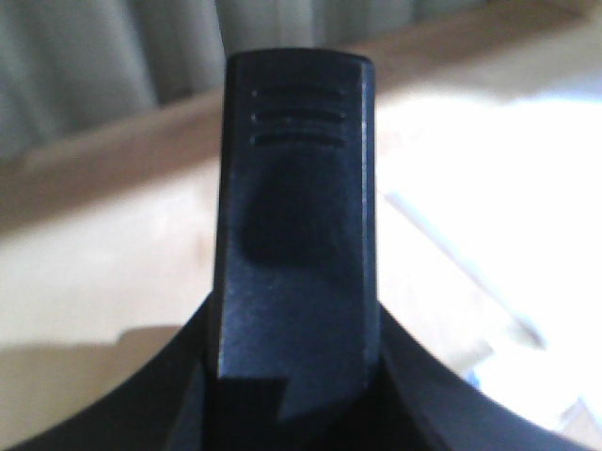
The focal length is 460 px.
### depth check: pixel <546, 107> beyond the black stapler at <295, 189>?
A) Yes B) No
A

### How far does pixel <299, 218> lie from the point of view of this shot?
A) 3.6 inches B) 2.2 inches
A

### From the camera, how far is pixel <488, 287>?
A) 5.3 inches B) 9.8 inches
B

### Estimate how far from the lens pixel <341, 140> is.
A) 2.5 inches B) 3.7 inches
B

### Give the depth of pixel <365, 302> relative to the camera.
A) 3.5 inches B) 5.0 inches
A

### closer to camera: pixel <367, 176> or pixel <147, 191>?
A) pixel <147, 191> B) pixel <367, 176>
B

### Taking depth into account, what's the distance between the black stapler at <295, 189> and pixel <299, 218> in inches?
0.2 inches

